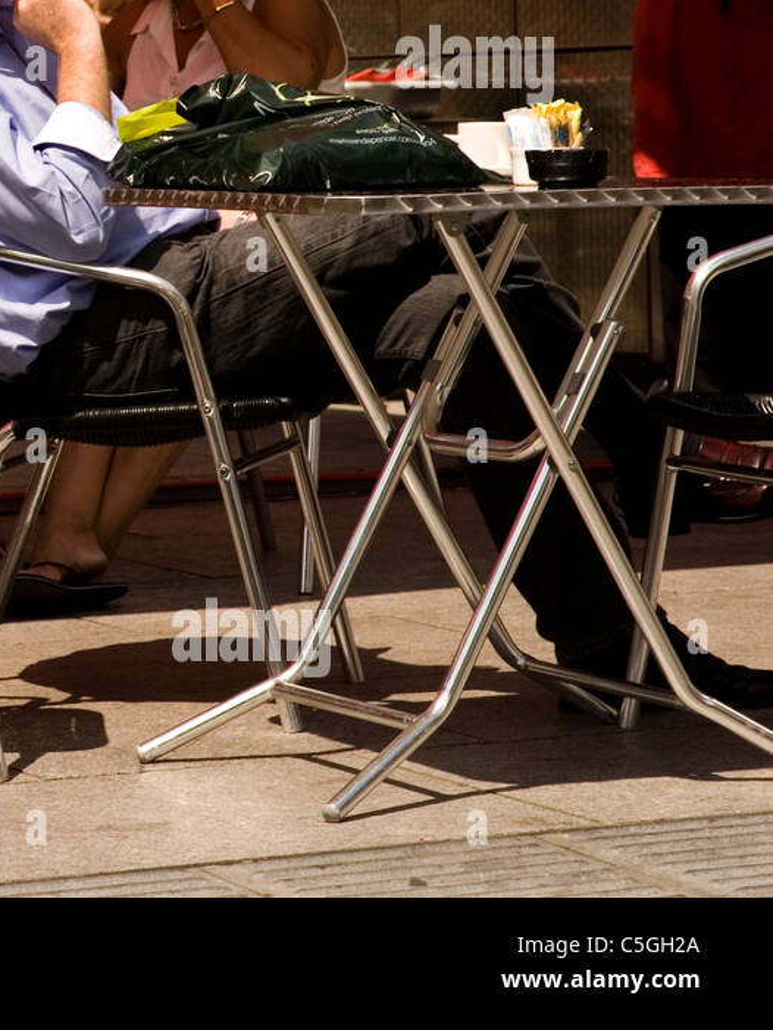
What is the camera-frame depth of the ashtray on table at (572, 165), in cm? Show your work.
Edge pixels: (528, 170), (608, 166)
Actual span across the view ≈ 11.5 cm
Apparent span = sqrt((608 - 528)^2 + (170 - 166)^2) = 80 px
Focal length ≈ 5340 px
Depth = focal length * actual span / apparent span = 5340 * 11.5 / 80 = 767.6 cm
